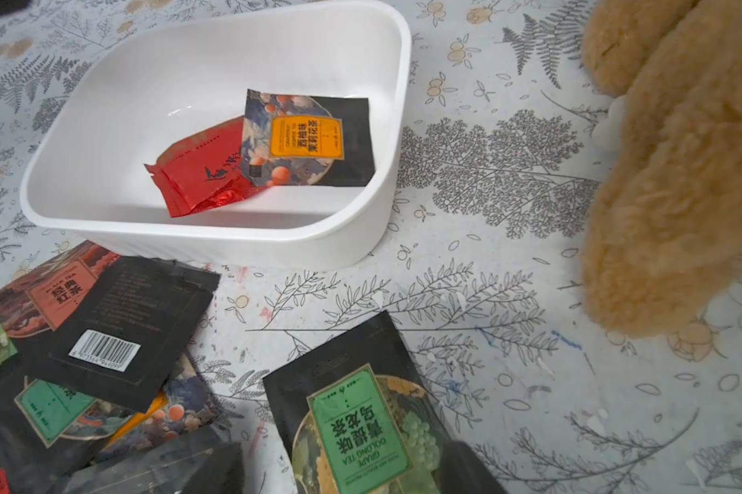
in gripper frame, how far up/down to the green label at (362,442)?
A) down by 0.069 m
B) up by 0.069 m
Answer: A
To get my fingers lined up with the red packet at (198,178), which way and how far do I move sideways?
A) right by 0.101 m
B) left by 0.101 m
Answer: B
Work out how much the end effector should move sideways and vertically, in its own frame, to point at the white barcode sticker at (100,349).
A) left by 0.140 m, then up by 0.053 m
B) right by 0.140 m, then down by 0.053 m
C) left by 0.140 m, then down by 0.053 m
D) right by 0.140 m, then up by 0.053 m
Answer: C
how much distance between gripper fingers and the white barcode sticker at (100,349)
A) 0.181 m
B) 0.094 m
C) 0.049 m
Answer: A
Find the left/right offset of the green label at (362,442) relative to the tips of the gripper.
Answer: Right by 0.009 m.
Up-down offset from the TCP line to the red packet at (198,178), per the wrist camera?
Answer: Up by 0.017 m.
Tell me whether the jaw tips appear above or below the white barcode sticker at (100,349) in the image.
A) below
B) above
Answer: A
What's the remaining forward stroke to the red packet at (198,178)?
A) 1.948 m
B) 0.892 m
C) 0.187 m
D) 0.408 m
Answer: C
